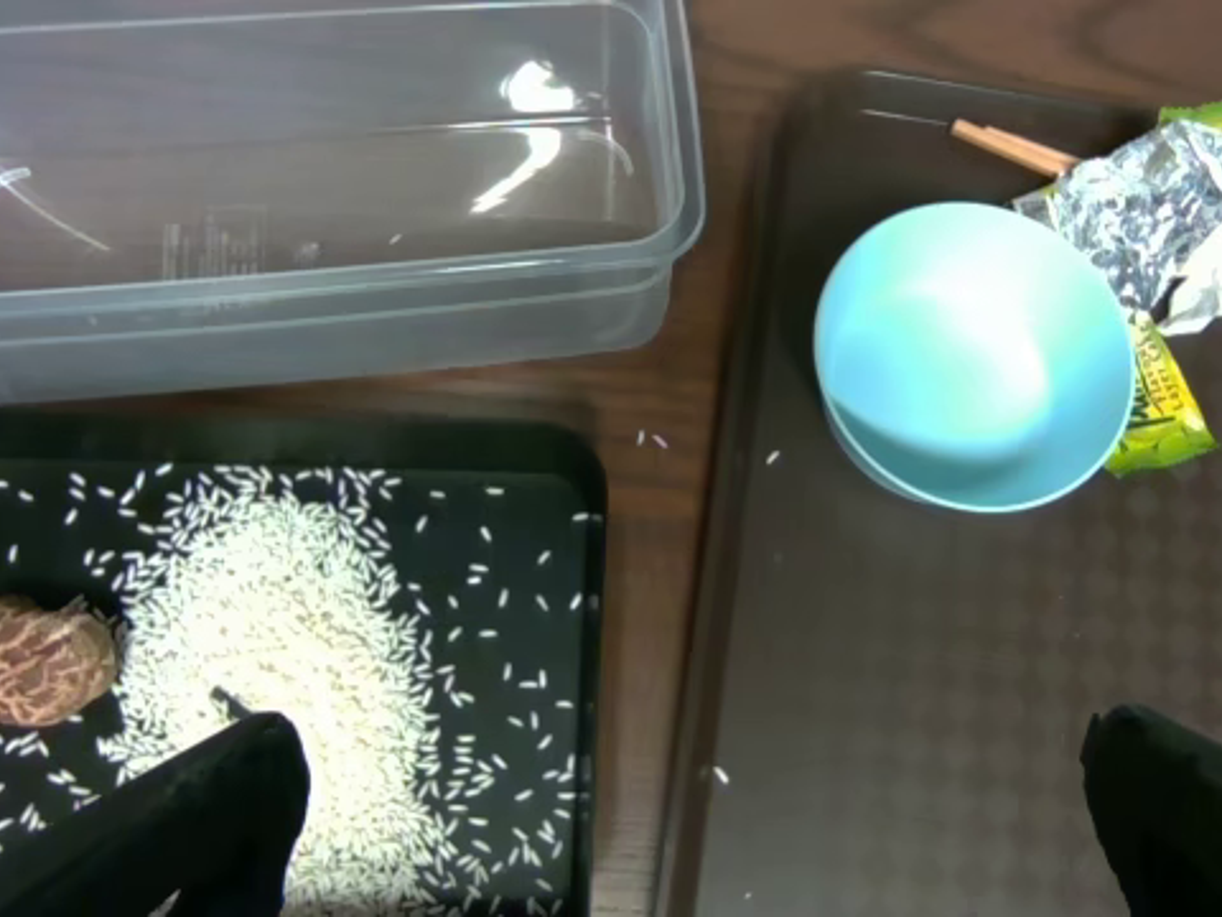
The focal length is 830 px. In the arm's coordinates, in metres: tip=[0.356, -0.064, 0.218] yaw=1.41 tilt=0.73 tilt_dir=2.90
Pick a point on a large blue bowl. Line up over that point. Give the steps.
Large blue bowl: pixel (973, 329)
Where the gripper would land: (652, 710)
Gap right in the image ≈ 0.131 m
Gap up in the image ≈ 0.154 m
Image right, in the arm's axes = (cos(yaw), sin(yaw)) = (cos(1.41), sin(1.41)) = (0.160, 0.987)
Image up, in the arm's axes = (-sin(yaw), cos(yaw)) = (-0.987, 0.160)
Move = gap right · image right + gap up · image up = 0.131 · (0.160, 0.987) + 0.154 · (-0.987, 0.160) = (-0.131, 0.154) m
Target = tip + move = (0.356, -0.064) + (-0.131, 0.154) = (0.225, 0.090) m
Length of the move = √((-0.131)² + 0.154²) = 0.202 m
Lined up before the move (within 0.02 m)? 0.202 ≥ 0.02, so no
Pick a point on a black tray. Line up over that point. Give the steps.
Black tray: pixel (922, 635)
Where the gripper would land: (652, 710)
Gap right in the image ≈ 0.105 m
Gap up in the image ≈ 0.028 m
Image right, in the arm's axes = (cos(yaw), sin(yaw)) = (cos(1.41), sin(1.41)) = (0.160, 0.987)
Image up, in the arm's axes = (-sin(yaw), cos(yaw)) = (-0.987, 0.160)
Move = gap right · image right + gap up · image up = 0.105 · (0.160, 0.987) + 0.028 · (-0.987, 0.160) = (-0.011, 0.108) m
Target = tip + move = (0.356, -0.064) + (-0.011, 0.108) = (0.345, 0.044) m
Length of the move = √((-0.011)² + 0.108²) = 0.109 m
Lined up before the move (within 0.02 m)? 0.109 ≥ 0.02, so no
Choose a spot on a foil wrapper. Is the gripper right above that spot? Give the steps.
Foil wrapper: pixel (1136, 205)
Where the gripper would land: (652, 710)
Gap right in the image ≈ 0.187 m
Gap up in the image ≈ 0.194 m
Image right, in the arm's axes = (cos(yaw), sin(yaw)) = (cos(1.41), sin(1.41)) = (0.160, 0.987)
Image up, in the arm's axes = (-sin(yaw), cos(yaw)) = (-0.987, 0.160)
Move = gap right · image right + gap up · image up = 0.187 · (0.160, 0.987) + 0.194 · (-0.987, 0.160) = (-0.162, 0.216) m
Target = tip + move = (0.356, -0.064) + (-0.162, 0.216) = (0.194, 0.152) m
Length of the move = √((-0.162)² + 0.216²) = 0.270 m
Lined up (within 0.02 m)? 0.270 ≥ 0.02, so no
